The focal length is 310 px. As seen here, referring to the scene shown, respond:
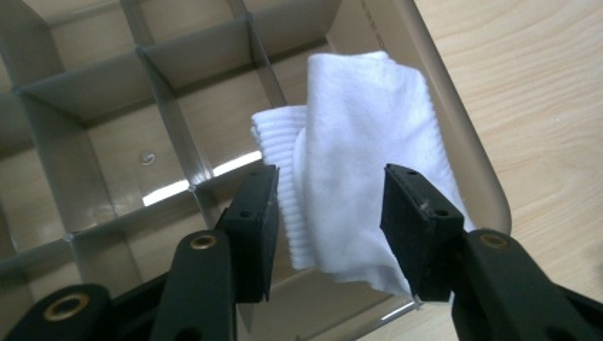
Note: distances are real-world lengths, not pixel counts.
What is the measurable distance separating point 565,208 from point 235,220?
10.15 inches

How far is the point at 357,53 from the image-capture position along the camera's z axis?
0.633 feet

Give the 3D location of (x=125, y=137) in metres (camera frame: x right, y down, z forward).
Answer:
(-0.113, -0.022, 0.197)

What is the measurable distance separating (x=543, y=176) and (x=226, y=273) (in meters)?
0.254

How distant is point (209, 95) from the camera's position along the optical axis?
0.673 feet

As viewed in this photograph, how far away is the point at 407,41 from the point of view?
0.145 m

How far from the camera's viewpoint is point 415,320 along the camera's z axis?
7.94 inches

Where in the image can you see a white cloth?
[363,176]

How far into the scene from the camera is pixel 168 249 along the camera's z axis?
0.190 meters

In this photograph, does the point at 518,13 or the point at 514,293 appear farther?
the point at 518,13

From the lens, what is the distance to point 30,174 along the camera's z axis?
186 millimetres

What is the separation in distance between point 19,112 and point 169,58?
8.3cm

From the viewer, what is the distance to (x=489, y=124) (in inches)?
8.86

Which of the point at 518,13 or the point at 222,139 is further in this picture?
the point at 518,13

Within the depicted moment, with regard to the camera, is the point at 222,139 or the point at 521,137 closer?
the point at 222,139

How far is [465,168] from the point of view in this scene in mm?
136

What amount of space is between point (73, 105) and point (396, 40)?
0.182 meters

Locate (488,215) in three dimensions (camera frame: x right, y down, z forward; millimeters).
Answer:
(81, 19, 132)
